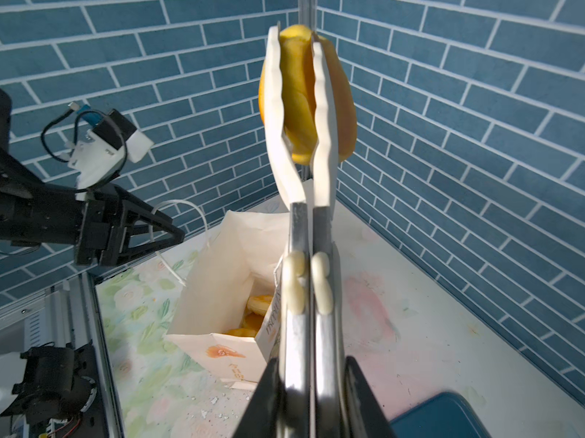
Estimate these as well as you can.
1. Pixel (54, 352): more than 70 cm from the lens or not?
No
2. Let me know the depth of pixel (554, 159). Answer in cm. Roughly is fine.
35 cm
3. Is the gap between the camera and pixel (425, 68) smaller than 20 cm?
No
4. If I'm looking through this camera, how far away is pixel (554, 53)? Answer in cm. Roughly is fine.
31 cm
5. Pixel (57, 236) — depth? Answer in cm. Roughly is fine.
25 cm
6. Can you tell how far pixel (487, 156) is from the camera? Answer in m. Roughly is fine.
0.43 m
